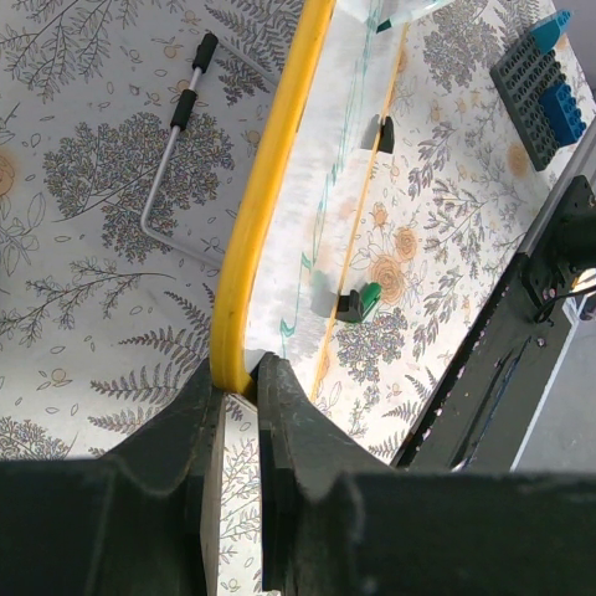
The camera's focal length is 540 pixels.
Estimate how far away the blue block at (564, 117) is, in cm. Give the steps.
Actual span ~ 6.8 cm
Edges: (551, 87), (575, 141)
Apparent span = sqrt((575 - 551)**2 + (141 - 87)**2) = 59 px
Distance from the camera = focal length * actual span / apparent span = 540 * 6.8 / 59 = 62.2 cm
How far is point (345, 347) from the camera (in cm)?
42.0
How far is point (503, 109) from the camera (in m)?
0.578
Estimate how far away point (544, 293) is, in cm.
57.7
